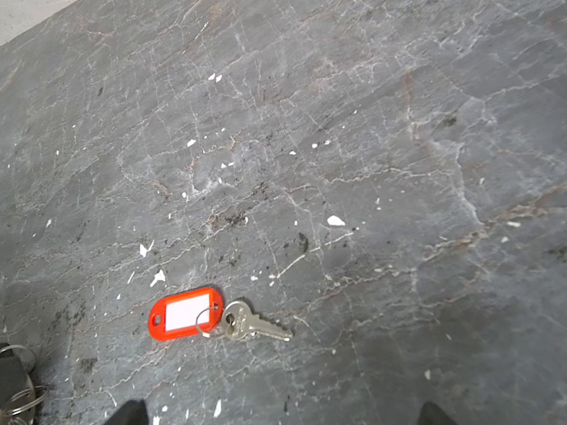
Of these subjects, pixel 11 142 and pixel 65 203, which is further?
pixel 11 142

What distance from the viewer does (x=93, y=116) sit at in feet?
0.990

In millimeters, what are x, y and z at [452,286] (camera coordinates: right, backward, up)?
(70, -138, -29)

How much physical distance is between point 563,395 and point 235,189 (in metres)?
0.170

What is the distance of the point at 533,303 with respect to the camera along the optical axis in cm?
12.6

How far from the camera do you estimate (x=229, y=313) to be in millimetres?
171

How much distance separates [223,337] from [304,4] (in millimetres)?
217

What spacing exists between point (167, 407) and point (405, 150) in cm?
17.0

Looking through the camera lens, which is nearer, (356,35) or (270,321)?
(270,321)

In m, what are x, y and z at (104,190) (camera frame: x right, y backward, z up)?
(-0.135, -0.254, 0.015)

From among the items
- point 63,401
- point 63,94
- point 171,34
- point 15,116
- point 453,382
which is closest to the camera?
point 453,382

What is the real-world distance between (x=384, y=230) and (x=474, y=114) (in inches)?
2.70

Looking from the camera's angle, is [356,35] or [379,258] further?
[356,35]

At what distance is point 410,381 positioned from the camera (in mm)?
131

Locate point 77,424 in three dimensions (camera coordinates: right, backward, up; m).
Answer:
(-0.115, -0.184, -0.111)

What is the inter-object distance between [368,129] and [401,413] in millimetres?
128

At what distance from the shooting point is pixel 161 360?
0.587 ft

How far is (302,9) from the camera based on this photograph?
0.801 ft

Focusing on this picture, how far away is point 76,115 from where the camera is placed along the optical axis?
0.314 m

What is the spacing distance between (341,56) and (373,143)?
0.066 m

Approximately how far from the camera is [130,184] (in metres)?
0.246

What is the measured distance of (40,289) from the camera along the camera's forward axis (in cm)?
24.1

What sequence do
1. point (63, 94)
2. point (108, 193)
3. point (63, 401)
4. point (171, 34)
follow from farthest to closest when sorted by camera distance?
point (63, 94)
point (171, 34)
point (108, 193)
point (63, 401)
